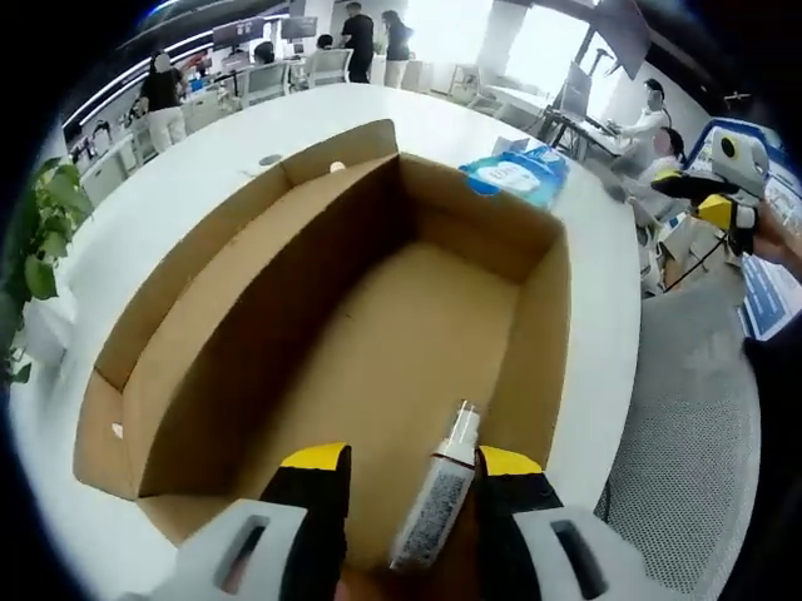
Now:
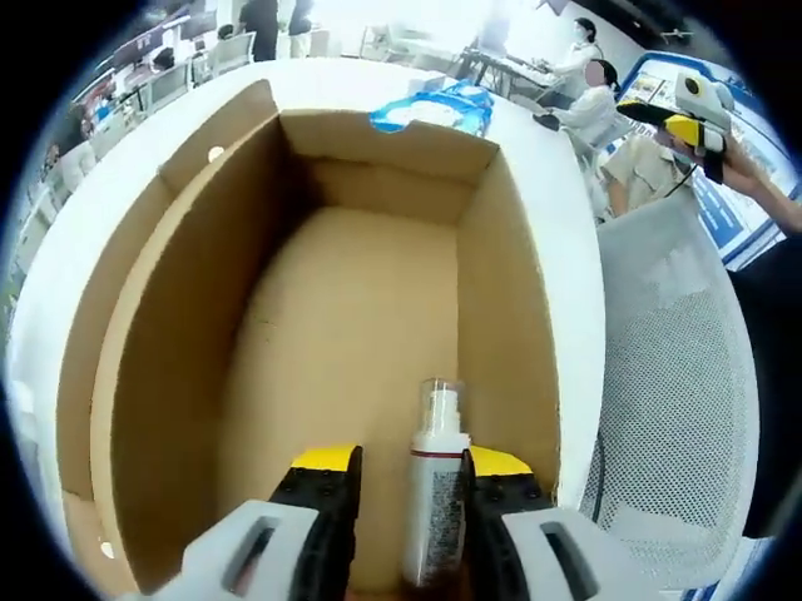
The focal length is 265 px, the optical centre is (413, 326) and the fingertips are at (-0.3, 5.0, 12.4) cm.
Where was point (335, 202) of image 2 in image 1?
[430, 239]
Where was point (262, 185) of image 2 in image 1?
[375, 210]
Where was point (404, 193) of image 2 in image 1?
[483, 247]
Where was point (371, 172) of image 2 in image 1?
[462, 221]
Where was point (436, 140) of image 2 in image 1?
[516, 210]
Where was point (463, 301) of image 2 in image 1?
[513, 347]
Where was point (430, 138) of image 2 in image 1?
[512, 207]
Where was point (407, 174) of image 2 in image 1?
[489, 232]
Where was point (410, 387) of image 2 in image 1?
[451, 405]
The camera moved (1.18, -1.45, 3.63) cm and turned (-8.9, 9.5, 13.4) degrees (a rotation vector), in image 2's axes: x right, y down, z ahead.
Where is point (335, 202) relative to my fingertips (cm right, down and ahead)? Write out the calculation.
In image 1: (430, 239)
Lens distortion: too large to triangulate
Estimated depth ≈ 19.3 cm
Right of the camera ≈ -6.4 cm
Down from the camera ≈ -10.2 cm
Offset = (right, down, depth) - fingertips = (-6.4, -10.2, 19.3) - (-0.3, 5.0, 12.4) = (-6.1, -15.2, 6.9) cm
If I closed now, would that point be between the fingertips? no
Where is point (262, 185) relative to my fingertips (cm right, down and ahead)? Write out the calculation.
In image 1: (375, 210)
Lens distortion: too large to triangulate
Estimated depth ≈ 13.7 cm
Right of the camera ≈ -10.1 cm
Down from the camera ≈ -9.4 cm
Offset = (right, down, depth) - fingertips = (-10.1, -9.4, 13.7) - (-0.3, 5.0, 12.4) = (-9.8, -14.4, 1.3) cm
If I closed now, would that point be between the fingertips? no
